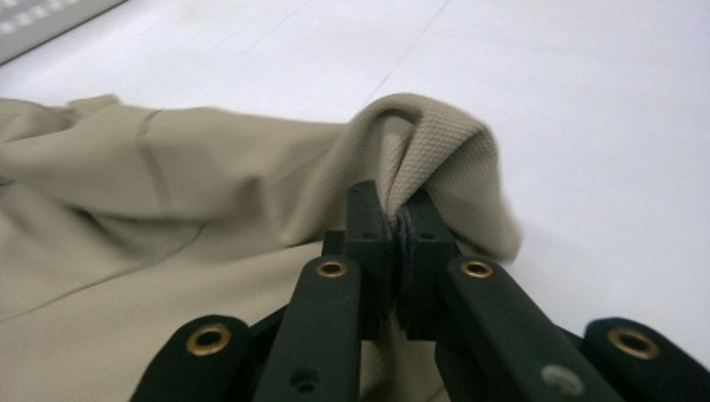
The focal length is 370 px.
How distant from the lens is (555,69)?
0.223 m

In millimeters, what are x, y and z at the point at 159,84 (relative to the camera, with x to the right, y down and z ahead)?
(-142, -85, 265)

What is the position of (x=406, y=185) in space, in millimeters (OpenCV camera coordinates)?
(14, -4, 102)

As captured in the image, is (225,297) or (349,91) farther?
(349,91)

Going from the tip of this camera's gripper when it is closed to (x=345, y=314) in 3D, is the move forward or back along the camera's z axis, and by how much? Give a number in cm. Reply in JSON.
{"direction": "back", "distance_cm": 5.3}

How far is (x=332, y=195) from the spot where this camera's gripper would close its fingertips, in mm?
24

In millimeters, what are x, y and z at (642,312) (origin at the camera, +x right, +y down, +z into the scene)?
(104, 40, 130)

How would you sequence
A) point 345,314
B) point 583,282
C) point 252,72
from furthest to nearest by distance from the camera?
point 252,72, point 583,282, point 345,314

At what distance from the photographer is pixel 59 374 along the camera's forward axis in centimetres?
12.8

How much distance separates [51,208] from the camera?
0.183 meters

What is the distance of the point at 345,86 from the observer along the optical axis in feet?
0.772

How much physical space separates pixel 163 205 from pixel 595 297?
18.3 centimetres

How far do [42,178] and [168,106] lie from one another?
0.294 feet

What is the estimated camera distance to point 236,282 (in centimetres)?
14.4

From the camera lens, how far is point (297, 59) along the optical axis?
0.264 metres

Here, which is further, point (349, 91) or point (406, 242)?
point (349, 91)

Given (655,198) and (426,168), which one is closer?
(426,168)

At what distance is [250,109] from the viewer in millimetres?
232

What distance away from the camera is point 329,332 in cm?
5.6

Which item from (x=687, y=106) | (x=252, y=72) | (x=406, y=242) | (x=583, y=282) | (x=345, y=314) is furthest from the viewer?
(x=252, y=72)

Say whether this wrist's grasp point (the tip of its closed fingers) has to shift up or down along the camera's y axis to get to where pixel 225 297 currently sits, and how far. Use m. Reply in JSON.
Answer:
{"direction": "down", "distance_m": 0.031}

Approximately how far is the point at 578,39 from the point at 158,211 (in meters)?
0.275

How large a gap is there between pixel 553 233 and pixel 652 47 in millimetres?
166

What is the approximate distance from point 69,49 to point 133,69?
93mm

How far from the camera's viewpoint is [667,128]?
0.600 ft

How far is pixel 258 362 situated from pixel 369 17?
0.955 ft

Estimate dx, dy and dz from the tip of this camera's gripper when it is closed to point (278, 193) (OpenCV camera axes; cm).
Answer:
(-3.8, -0.9, 3.0)
